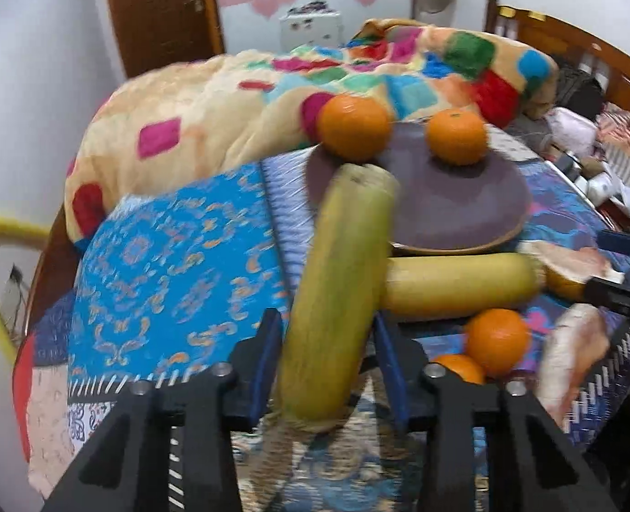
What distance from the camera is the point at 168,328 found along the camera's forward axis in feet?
0.541

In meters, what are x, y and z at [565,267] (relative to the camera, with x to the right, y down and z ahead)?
(0.171, 0.010, 0.134)

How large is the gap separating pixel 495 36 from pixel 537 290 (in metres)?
0.731

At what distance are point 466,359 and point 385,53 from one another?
102.8cm

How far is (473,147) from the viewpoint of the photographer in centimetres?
21.0

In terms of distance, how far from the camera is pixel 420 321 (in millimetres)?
150

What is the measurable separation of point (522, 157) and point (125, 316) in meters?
0.426

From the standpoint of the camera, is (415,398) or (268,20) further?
(268,20)

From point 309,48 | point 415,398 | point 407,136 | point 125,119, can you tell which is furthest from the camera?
point 309,48

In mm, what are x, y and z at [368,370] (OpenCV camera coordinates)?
(27, 61, 137)

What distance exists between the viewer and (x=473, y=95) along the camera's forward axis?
1.580 feet

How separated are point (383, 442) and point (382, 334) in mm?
62

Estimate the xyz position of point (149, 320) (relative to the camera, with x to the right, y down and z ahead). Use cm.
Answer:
(-11.8, 4.6, 17.0)

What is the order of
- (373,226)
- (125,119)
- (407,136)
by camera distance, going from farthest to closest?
(125,119), (407,136), (373,226)

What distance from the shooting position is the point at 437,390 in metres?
0.067

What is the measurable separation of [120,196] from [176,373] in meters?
0.460

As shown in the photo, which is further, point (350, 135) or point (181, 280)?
point (350, 135)

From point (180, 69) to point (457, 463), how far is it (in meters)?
0.988

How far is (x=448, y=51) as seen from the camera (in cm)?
54.3

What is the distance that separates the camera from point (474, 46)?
18.61 inches

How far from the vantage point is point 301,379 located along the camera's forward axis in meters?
0.107

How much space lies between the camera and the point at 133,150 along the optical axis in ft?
1.389

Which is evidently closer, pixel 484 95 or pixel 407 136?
pixel 407 136
